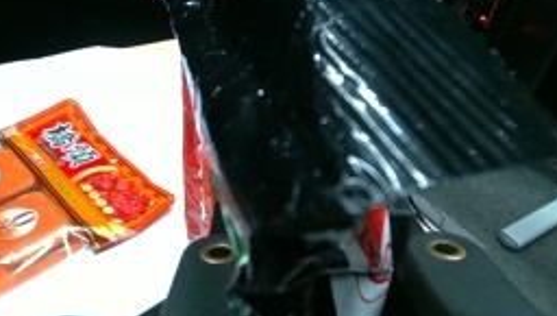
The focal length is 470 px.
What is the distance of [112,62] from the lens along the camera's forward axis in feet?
2.03

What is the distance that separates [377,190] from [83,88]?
0.58 metres

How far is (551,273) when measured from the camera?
4.462ft

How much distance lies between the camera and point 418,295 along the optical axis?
7.2cm

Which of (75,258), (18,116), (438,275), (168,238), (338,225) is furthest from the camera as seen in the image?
(18,116)

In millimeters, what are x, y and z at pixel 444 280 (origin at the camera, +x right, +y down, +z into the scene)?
(24, 18, 71)

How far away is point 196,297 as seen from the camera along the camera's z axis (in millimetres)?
69

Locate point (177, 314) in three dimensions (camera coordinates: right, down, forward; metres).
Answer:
(-0.014, 0.022, 0.066)

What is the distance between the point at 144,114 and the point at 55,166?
0.430 ft

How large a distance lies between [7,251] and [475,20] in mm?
1972

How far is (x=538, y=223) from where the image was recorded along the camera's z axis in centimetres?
147.6

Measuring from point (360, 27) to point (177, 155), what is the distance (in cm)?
45.7

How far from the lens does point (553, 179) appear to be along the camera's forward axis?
1703 millimetres

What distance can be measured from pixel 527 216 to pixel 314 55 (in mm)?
1635

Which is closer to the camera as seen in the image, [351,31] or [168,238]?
[351,31]

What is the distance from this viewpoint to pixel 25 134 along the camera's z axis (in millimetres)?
464

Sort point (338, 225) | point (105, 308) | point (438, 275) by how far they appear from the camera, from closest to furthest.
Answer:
point (338, 225), point (438, 275), point (105, 308)

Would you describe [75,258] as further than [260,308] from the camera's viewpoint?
Yes

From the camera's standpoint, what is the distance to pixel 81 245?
390mm

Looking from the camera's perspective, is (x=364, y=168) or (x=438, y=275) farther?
(x=438, y=275)

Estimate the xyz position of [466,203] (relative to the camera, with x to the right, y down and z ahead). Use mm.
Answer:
(604, 146, 1538)

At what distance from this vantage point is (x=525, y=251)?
1406 mm

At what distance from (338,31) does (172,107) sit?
1.719ft
